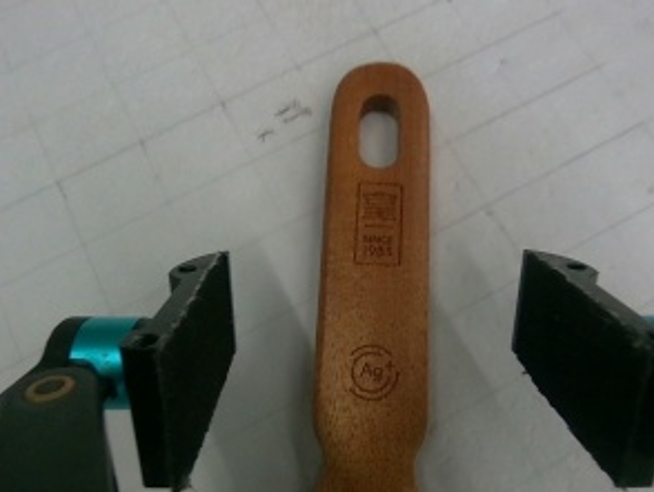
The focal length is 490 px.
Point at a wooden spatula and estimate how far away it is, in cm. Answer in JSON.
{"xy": [372, 323], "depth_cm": 10.6}
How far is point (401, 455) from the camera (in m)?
0.099
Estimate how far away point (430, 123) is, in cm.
12.7
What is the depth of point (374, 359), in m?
0.104
